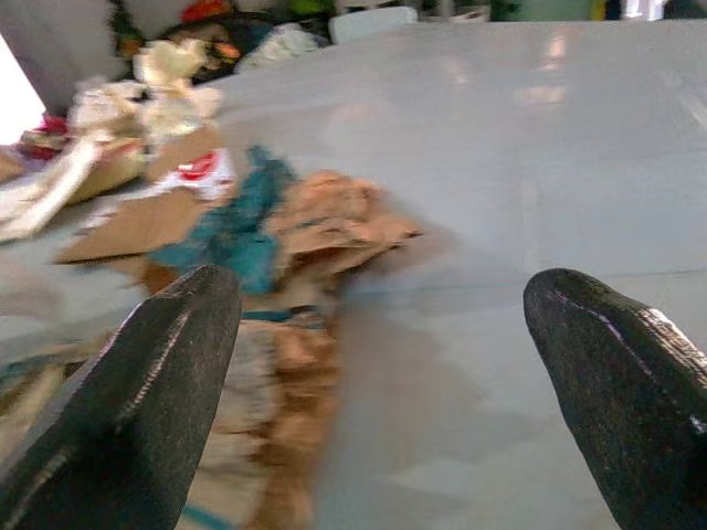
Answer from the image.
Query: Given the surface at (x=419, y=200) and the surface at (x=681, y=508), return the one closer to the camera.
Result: the surface at (x=681, y=508)
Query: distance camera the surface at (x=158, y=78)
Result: 14.1in
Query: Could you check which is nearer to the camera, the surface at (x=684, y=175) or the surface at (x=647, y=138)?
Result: the surface at (x=684, y=175)
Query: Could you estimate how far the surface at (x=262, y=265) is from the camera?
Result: 7.3in
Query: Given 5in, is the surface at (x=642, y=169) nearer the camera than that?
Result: no
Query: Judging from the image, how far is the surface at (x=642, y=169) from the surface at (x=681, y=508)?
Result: 9.2in
